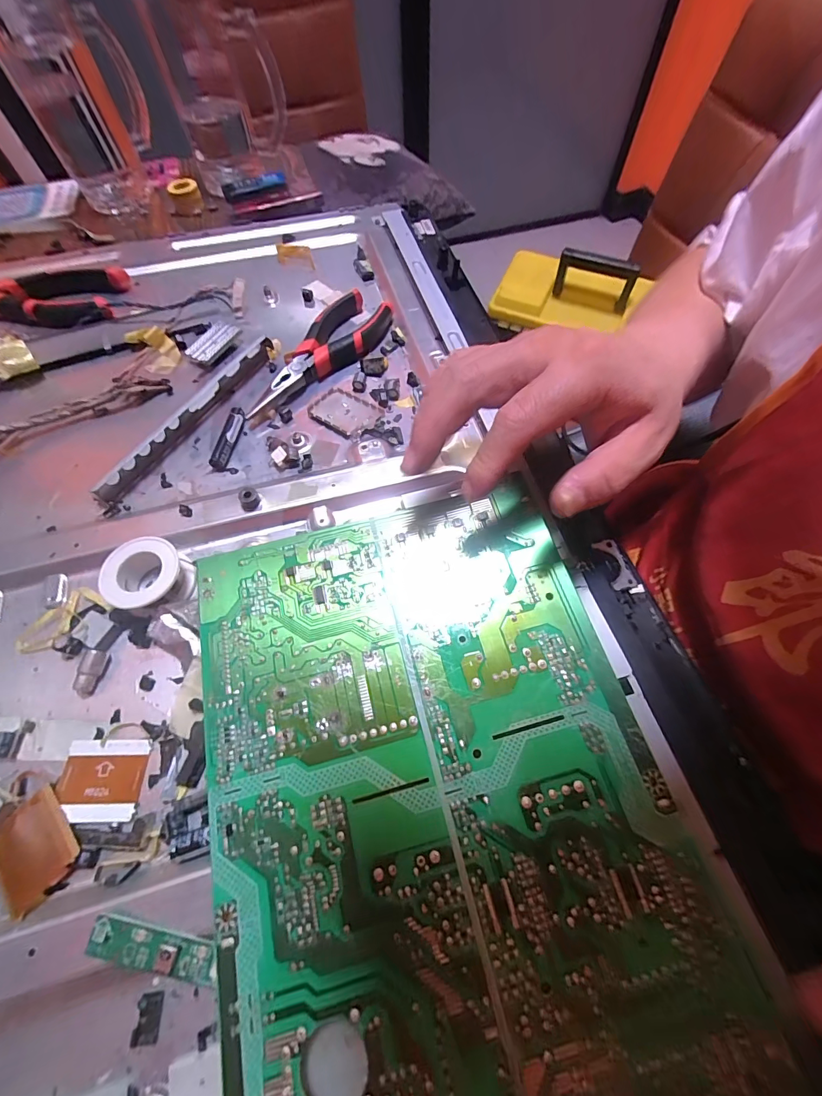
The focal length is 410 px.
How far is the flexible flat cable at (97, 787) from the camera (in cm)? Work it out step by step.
Edge pixels: (56, 784), (144, 784)
Real size: about 4.2 cm
Apparent size = 144 - 56 = 88 px
Distance = focal length * real size / apparent size = 410 * 4.2 / 88 = 19.6 cm
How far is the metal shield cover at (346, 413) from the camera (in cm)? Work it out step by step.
Edge pixels: (318, 396), (374, 427)
Real size: about 4.9 cm
Apparent size = sqrt((374 - 318)^2 + (427 - 396)^2) = 64 px
Distance = focal length * real size / apparent size = 410 * 4.9 / 64 = 31.4 cm
